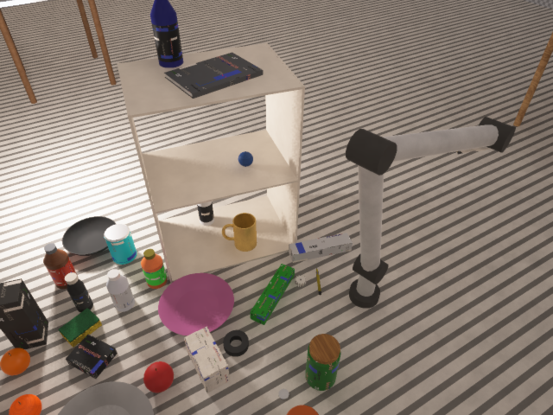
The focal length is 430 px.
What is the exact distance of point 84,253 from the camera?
1.309m

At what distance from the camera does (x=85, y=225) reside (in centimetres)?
142.4

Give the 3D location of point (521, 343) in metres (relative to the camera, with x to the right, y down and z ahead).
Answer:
(0.644, 0.358, 1.139)

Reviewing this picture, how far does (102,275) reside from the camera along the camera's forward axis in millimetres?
1302

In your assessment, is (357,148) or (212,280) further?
(212,280)

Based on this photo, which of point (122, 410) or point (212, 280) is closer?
point (122, 410)

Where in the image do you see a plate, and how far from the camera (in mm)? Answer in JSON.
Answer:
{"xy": [195, 303], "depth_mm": 1222}

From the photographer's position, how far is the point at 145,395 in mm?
1015

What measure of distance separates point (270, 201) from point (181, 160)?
1.303 ft

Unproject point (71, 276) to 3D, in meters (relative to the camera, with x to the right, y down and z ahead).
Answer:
(-0.537, 0.180, 1.134)

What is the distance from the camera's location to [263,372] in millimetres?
1078

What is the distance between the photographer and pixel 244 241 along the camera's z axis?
133.6 centimetres

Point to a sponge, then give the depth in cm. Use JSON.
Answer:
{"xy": [79, 327], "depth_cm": 113.6}

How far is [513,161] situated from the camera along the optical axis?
1.739 meters

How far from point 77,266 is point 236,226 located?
0.505 m

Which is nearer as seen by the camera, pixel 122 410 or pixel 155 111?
pixel 155 111

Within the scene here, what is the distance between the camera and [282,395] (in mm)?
1033

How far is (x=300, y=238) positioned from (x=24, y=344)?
2.706ft

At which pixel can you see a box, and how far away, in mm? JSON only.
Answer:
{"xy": [272, 294], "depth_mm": 1210}

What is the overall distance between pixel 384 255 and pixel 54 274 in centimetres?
97.7
